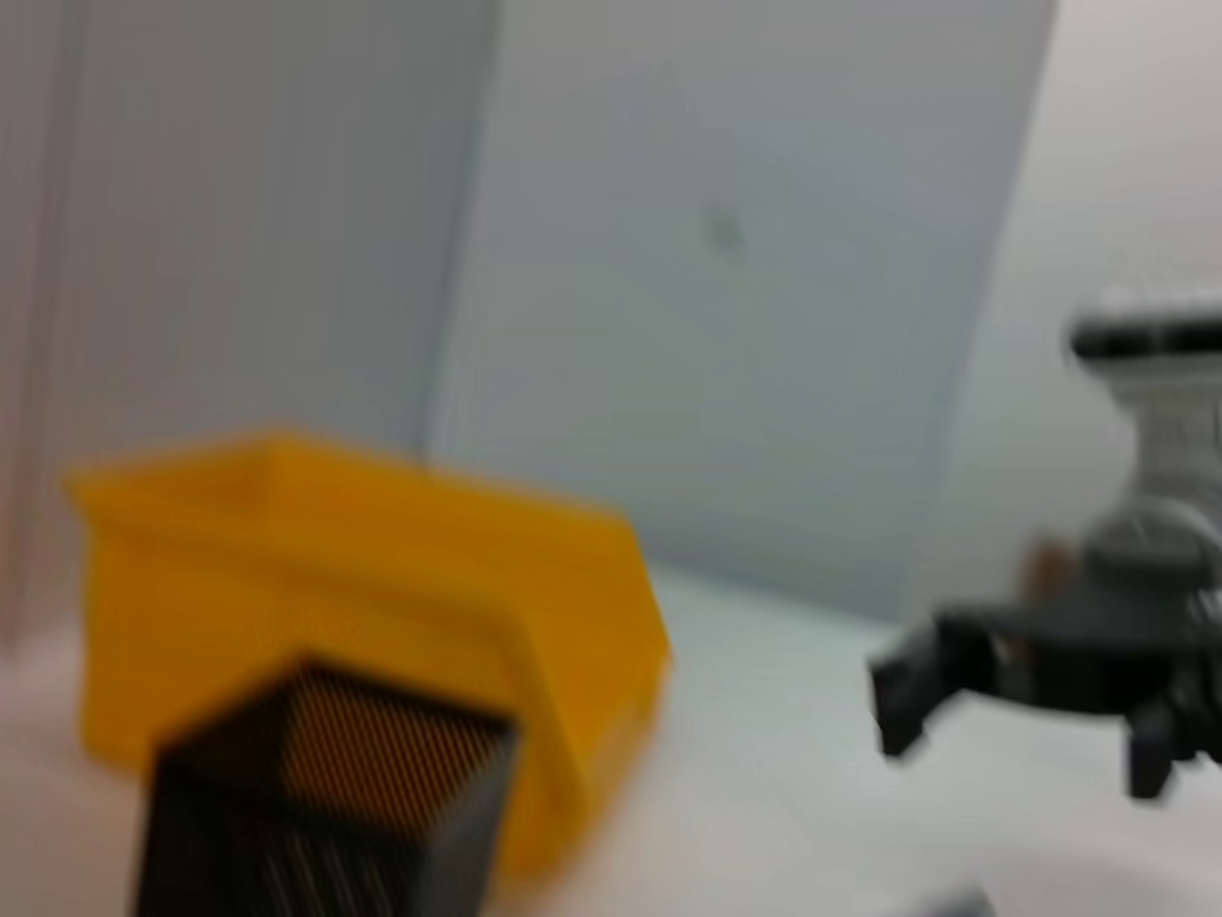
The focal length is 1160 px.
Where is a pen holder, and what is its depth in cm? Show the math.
Position in the image: (327, 805)
Edges: (151, 790), (506, 790)
Size in pixels = 506 - 151 = 355 px
Real size ~ 9.0 cm
Depth = focal length * real size / size in pixels = 1160 * 9.0 / 355 = 29.4 cm
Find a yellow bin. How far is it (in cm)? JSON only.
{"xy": [365, 595], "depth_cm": 40.5}
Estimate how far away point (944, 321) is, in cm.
86.0
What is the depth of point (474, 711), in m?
0.33
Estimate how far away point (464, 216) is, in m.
0.89
